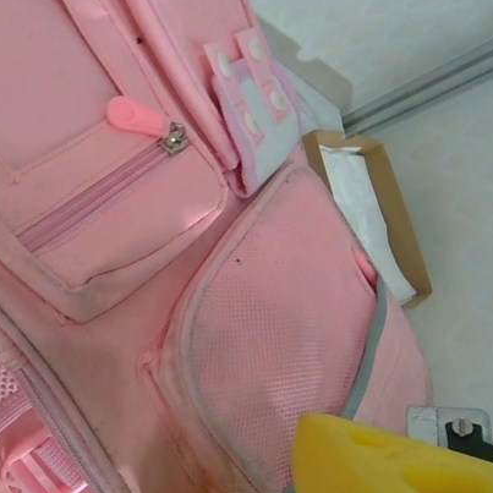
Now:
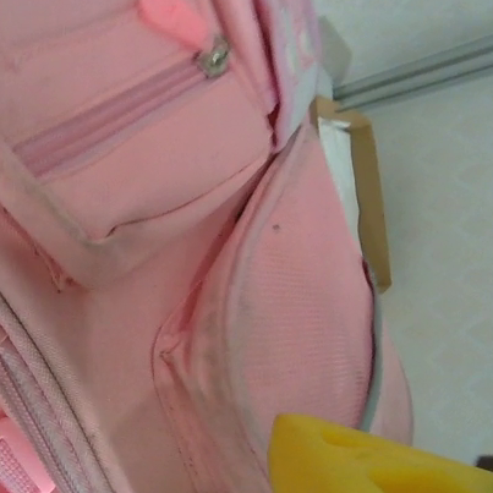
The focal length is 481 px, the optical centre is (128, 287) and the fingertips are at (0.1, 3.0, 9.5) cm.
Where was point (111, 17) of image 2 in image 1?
[86, 131]
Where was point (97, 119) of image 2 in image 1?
[79, 203]
